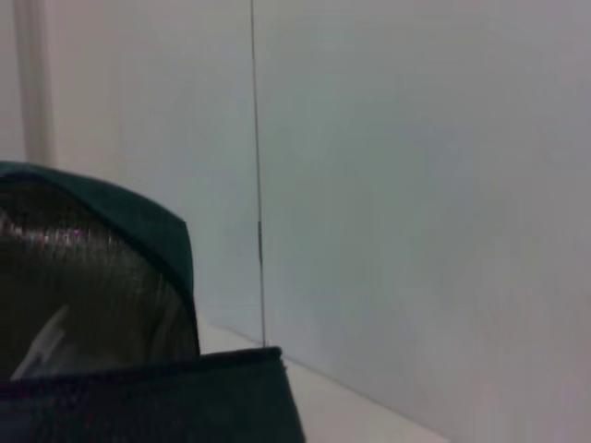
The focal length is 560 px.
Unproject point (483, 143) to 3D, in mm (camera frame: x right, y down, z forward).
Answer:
(129, -57, 400)

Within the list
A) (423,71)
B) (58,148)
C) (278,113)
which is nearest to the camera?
(423,71)

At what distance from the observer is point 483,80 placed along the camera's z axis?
39.3 centimetres

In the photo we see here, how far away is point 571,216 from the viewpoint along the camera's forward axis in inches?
14.38

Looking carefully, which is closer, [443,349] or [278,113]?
[443,349]

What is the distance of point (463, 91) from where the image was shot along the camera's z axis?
406 mm

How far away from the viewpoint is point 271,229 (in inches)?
23.35

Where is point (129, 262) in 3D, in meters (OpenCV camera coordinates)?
(-0.087, 0.020, 0.285)

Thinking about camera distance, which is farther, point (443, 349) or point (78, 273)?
point (443, 349)

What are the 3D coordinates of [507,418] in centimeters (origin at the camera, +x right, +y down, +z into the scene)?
(15.4, 14.7, 42.4)

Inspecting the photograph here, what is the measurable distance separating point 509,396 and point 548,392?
0.102ft

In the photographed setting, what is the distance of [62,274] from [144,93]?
0.524 metres

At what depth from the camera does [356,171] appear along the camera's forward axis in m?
0.491

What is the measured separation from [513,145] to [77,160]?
0.808 metres

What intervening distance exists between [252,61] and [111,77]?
35.0 centimetres

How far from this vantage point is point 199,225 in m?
0.693

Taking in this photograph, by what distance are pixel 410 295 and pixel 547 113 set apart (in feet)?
0.599

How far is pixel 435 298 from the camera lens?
1.488 ft

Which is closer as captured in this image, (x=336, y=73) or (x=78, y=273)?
(x=78, y=273)

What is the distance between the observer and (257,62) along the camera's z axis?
1.869 feet

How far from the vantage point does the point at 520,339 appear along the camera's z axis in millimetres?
405

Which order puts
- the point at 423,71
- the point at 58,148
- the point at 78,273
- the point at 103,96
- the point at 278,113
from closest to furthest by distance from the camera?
1. the point at 78,273
2. the point at 423,71
3. the point at 278,113
4. the point at 103,96
5. the point at 58,148

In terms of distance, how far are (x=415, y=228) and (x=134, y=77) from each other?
19.65 inches
